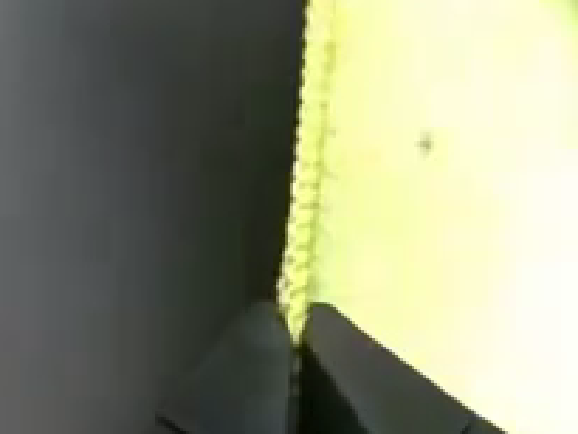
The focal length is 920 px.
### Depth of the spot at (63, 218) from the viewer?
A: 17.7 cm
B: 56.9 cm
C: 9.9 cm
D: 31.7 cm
D: 31.7 cm

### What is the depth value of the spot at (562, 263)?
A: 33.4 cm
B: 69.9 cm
A: 33.4 cm

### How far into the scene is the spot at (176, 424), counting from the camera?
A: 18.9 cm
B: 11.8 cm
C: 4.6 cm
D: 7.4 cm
D: 7.4 cm

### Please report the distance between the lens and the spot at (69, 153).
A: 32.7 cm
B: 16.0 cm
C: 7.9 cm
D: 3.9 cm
A: 32.7 cm

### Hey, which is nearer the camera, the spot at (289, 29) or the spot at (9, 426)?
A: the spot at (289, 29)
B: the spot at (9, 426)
B: the spot at (9, 426)

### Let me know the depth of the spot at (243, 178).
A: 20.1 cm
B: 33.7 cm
B: 33.7 cm

